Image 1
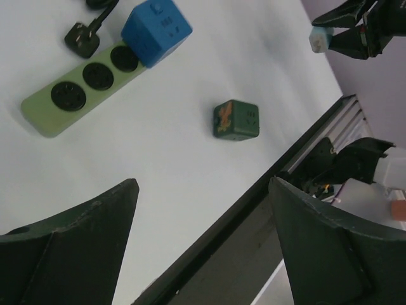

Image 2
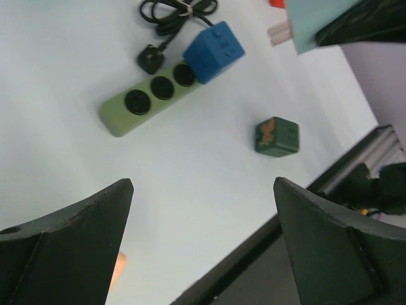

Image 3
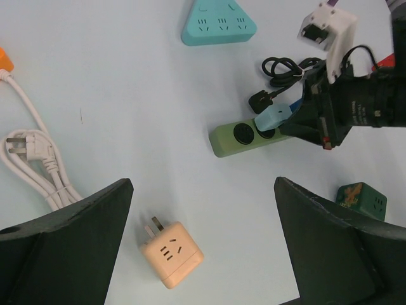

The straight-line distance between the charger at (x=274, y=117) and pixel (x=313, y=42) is 5.0 inches.
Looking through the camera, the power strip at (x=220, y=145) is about 15.4 inches away.
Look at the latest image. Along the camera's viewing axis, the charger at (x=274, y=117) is 15.0 inches out.
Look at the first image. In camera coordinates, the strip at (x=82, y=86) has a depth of 11.9 inches.
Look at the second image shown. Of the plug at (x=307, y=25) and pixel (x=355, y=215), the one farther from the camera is the plug at (x=307, y=25).
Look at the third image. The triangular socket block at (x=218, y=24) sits 17.9 inches from the camera.
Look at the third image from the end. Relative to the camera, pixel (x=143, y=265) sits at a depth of 13.5 inches.
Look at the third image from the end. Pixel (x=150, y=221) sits 14.0 inches from the camera.
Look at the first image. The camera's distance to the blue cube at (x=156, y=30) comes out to 11.7 inches.
